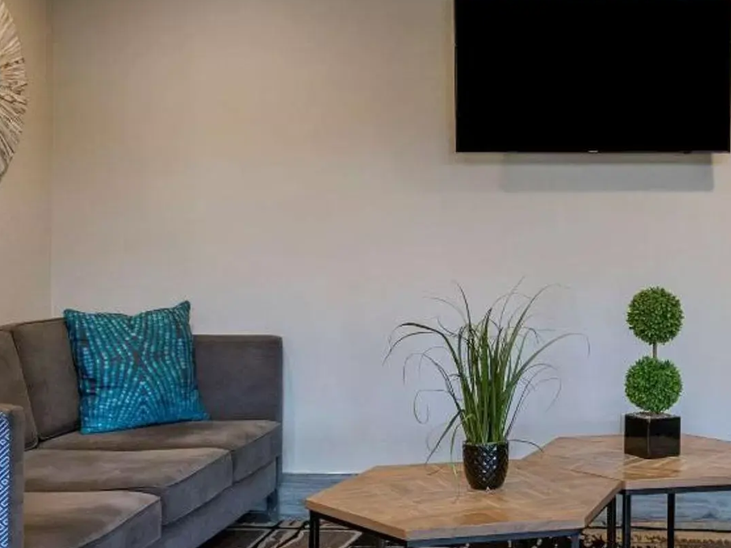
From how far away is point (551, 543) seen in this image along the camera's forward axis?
440 cm

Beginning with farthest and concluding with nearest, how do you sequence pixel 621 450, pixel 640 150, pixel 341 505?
pixel 640 150, pixel 621 450, pixel 341 505

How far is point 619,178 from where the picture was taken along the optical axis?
5.00m

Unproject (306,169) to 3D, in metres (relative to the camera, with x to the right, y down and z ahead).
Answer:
(-0.25, -0.48, 5.28)

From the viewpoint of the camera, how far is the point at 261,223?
5310 millimetres

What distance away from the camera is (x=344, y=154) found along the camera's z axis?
525cm

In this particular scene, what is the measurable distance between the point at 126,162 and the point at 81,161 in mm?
213

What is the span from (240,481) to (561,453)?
1446 mm

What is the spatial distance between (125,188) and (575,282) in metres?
2.15

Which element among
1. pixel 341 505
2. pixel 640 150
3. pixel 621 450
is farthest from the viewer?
pixel 640 150

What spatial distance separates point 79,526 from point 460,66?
2809mm

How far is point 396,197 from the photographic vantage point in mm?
5199

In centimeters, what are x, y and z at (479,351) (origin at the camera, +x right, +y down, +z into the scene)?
(35, 23, 325)

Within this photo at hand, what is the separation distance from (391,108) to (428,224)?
57 centimetres

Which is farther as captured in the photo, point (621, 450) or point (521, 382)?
point (521, 382)

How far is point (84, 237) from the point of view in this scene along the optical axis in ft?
17.9

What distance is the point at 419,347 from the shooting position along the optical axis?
5.16m

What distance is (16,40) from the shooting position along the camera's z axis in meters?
5.10

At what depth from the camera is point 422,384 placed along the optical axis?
5158mm

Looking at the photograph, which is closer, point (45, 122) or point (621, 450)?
point (621, 450)

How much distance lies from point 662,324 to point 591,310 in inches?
53.6

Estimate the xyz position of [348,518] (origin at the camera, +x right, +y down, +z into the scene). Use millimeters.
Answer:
(-38, 627, 2810)
